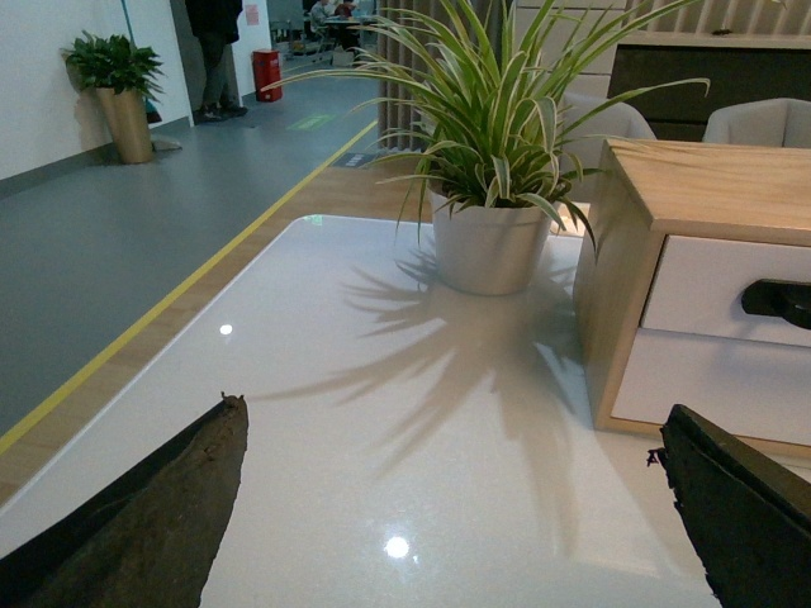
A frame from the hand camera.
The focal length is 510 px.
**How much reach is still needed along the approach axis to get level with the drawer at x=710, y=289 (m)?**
0.253 m.

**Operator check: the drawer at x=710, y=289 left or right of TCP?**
Right.

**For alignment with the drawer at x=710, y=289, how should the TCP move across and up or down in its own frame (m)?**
0.218 m to the right and 0.103 m down.

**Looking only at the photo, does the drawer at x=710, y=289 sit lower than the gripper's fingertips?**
No.

